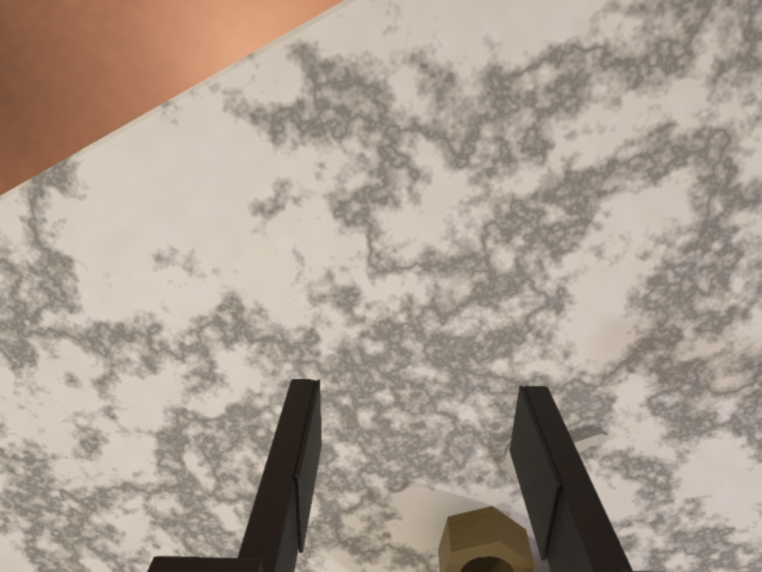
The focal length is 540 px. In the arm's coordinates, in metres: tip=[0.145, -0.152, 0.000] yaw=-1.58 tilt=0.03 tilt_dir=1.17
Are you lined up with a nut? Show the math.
Nut: at (483, 540)
Spot straight below the gripper: (413, 299)
Error right in the picture ≈ 0.036 m
Error up in the picture ≈ -0.108 m
Picture right, in the arm's axes = (cos(yaw), sin(yaw)) = (cos(-1.58), sin(-1.58)) = (-0.009, -1.000)
Picture up, in the arm's axes = (-sin(yaw), cos(yaw)) = (1.000, -0.009)
Move = error right * picture right + error up * picture up = 0.036 * (-0.009, -1.000) + (-0.108) * (1.000, -0.009) = (-0.108, -0.035) m
New position = tip + move = (0.145, -0.152) + (-0.108, -0.035) = (0.037, -0.187) m
Length of the move = sqrt((-0.108)^2 + (-0.035)^2) = 0.114 m
Lined up (within 0.02 m)? 0.114 >= 0.02, so no
